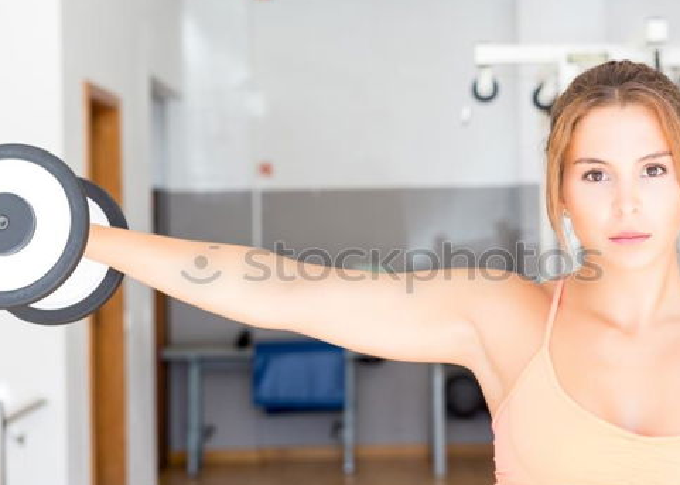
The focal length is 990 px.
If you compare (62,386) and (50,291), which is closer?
(50,291)

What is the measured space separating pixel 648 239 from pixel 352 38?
5.09m

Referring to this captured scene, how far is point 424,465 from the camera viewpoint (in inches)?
218

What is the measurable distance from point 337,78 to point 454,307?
4.98 metres

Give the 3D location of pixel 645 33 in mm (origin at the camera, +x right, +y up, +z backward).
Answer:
(942, 646, -3037)

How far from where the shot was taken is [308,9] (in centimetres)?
573

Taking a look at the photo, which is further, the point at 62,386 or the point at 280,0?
the point at 280,0

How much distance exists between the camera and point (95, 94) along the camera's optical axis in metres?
3.78

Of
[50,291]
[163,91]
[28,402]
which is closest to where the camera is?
[50,291]

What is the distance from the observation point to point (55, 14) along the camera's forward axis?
128 inches

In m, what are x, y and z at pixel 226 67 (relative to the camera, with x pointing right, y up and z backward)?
(-0.64, 1.00, -5.73)

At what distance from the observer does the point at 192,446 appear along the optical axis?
5445 mm

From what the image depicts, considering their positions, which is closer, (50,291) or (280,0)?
(50,291)

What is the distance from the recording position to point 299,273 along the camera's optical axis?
2.72 feet

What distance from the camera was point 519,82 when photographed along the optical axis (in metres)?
5.60

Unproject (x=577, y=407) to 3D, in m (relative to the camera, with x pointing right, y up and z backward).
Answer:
(0.19, -0.13, -0.79)

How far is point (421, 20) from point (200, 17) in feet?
4.15

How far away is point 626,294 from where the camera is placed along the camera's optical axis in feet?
2.82

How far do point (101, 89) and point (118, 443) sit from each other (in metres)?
1.46

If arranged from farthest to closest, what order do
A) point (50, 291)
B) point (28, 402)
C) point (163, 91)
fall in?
1. point (163, 91)
2. point (28, 402)
3. point (50, 291)

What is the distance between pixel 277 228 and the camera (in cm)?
576

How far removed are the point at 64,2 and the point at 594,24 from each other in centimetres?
327

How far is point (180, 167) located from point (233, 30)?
33.0 inches
